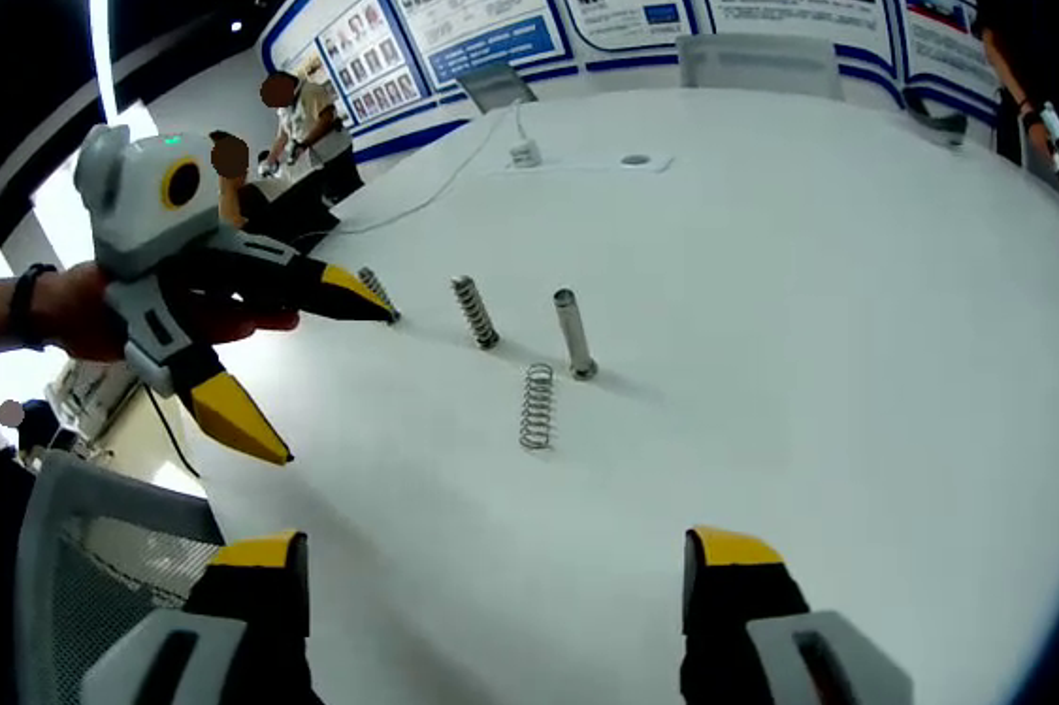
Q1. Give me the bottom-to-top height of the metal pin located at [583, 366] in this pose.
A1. I'd say 5.5 cm.

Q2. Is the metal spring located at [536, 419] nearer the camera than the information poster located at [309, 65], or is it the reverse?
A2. The metal spring is closer.

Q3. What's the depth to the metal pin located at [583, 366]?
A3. 22.7 cm from the camera.

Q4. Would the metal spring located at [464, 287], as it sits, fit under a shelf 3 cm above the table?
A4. Nope

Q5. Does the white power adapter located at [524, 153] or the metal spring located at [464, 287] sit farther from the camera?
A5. My answer is the white power adapter.

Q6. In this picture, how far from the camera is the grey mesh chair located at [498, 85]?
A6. That's 177.9 cm.

